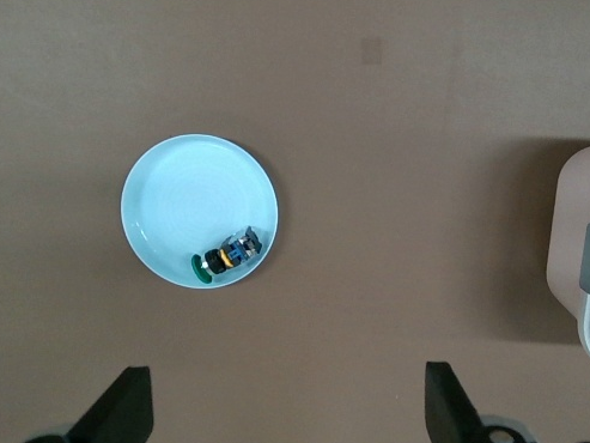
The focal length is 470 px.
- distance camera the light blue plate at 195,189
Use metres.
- roughly 0.556 m
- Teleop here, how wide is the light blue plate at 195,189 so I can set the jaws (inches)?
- roughly 7.3 in
